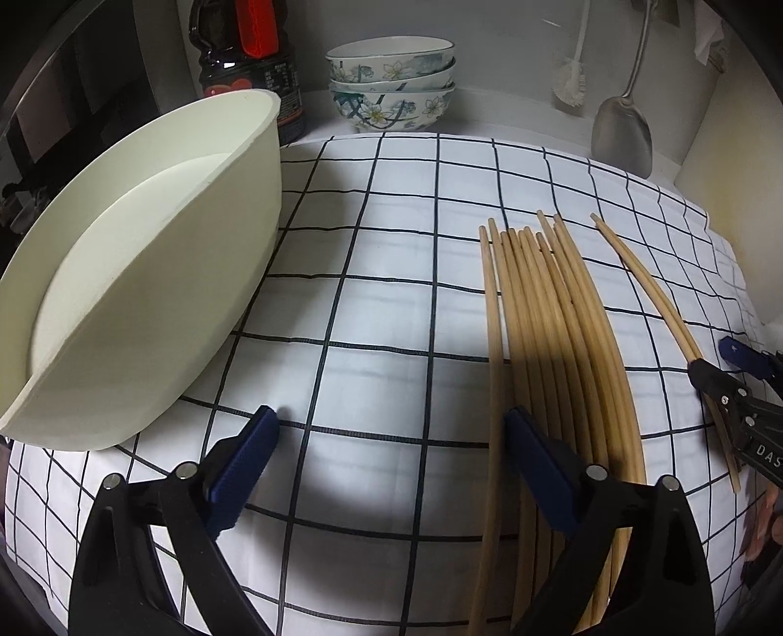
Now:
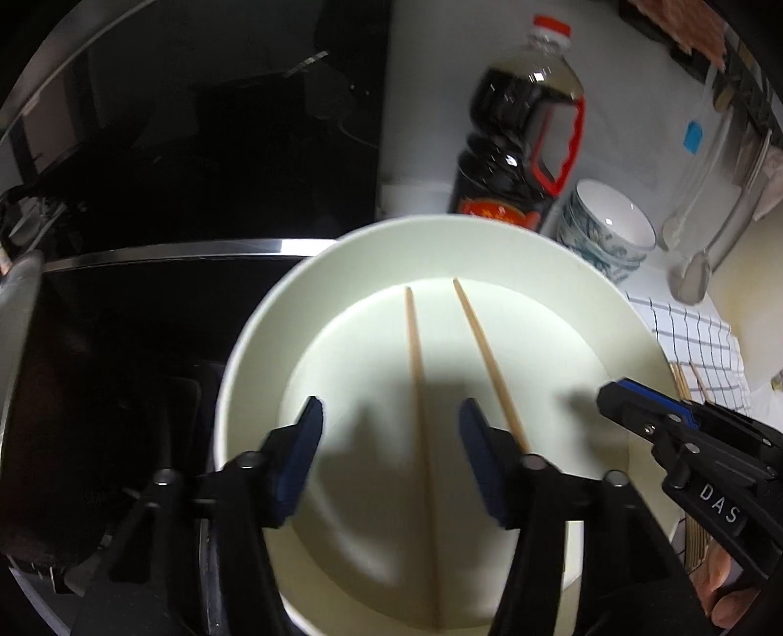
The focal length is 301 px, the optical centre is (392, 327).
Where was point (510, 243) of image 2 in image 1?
[204, 113]
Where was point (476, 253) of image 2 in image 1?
[188, 133]
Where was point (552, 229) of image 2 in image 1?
hidden
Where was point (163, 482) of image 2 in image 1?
on the gripper
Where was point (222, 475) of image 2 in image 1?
on the gripper
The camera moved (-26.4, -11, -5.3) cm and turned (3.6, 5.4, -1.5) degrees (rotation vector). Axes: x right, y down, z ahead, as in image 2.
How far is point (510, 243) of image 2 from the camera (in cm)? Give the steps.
In image 1: (204, 113)
Lens distortion: too large to triangulate
Depth ≈ 21.8 cm
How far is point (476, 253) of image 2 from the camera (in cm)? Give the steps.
In image 1: (188, 133)
Lens distortion: too large to triangulate
Depth ≈ 22.8 cm
